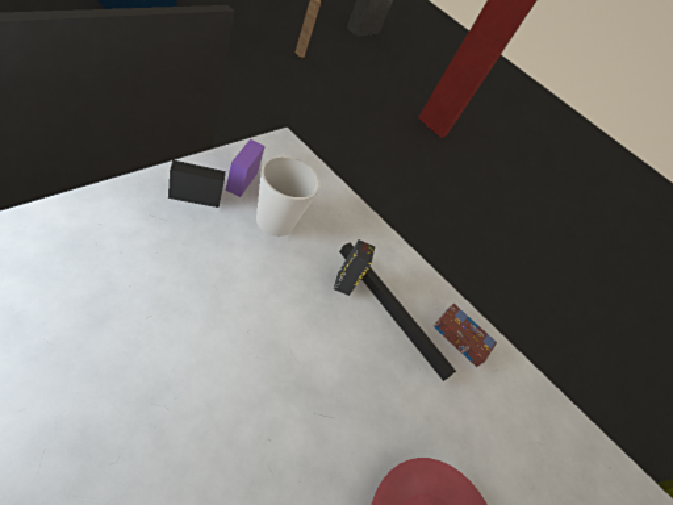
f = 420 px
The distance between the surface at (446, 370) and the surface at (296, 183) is 33.1 cm.
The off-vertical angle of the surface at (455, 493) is 68 degrees.
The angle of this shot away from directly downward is 43 degrees.
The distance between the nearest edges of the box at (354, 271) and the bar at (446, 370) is 1.2 cm.
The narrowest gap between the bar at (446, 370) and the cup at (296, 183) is 7.5 cm.
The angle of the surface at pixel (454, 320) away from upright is 89 degrees.
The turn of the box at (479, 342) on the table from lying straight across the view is 41 degrees.
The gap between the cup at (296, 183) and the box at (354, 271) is 8.2 cm.
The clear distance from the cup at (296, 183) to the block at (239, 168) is 2.9 cm.
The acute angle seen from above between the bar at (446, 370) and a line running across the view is 51 degrees.
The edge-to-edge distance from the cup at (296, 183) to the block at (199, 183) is 4.7 cm.
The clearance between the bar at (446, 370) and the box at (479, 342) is 3.5 cm.
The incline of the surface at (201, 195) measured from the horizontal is 90 degrees.
